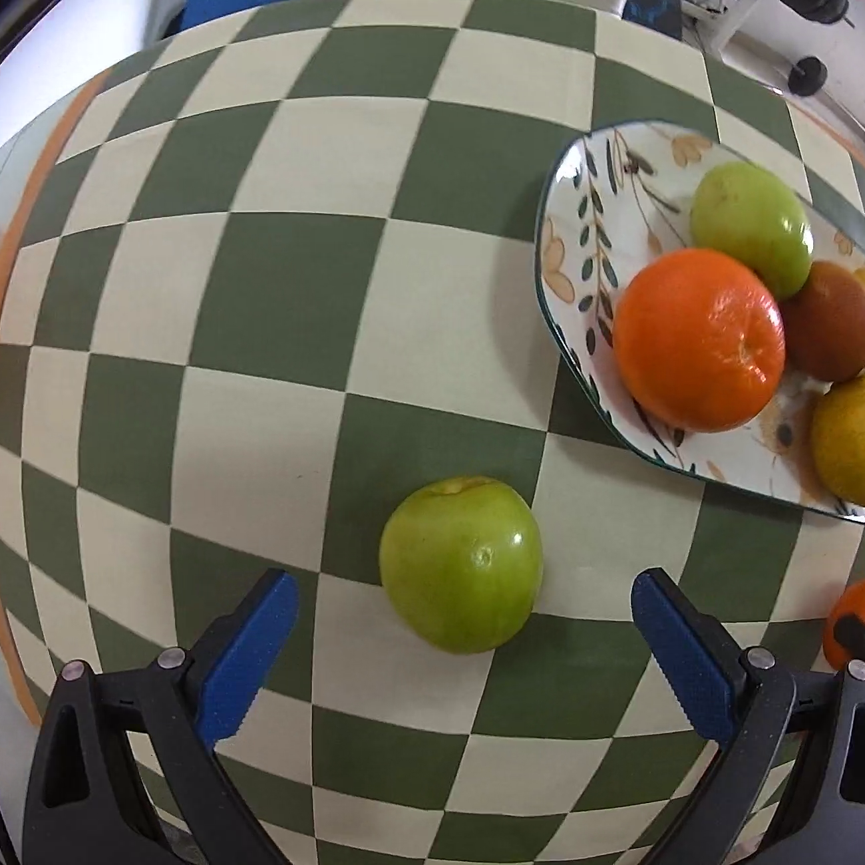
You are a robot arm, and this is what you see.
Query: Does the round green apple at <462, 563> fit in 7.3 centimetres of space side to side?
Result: Yep.
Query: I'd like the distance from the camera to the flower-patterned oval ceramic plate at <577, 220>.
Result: It's roughly 13 centimetres from the lens.
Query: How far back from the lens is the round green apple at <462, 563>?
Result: Roughly 11 centimetres.
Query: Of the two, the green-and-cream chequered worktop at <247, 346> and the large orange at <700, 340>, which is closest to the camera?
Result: The large orange is closer to the camera.
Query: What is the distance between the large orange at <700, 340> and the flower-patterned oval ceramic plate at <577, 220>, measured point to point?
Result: Somewhere around 7 centimetres.
